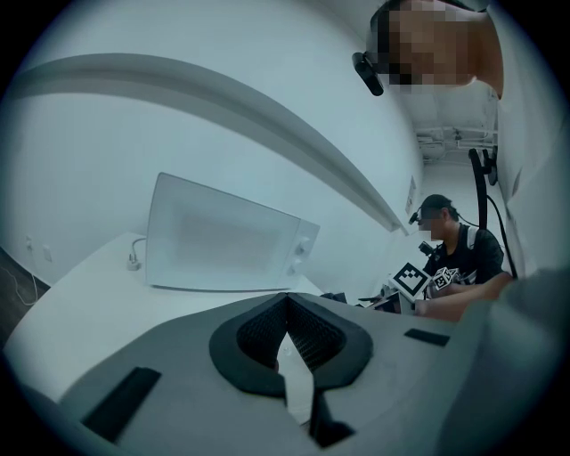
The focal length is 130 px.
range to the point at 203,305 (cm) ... 26
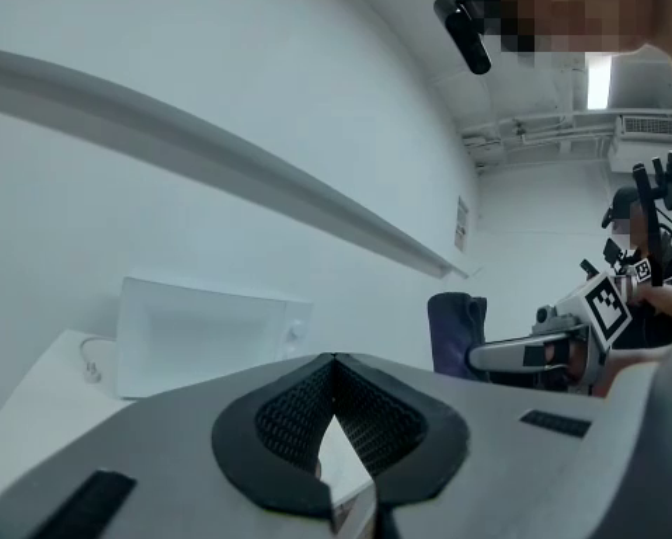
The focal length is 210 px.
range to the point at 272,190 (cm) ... 87
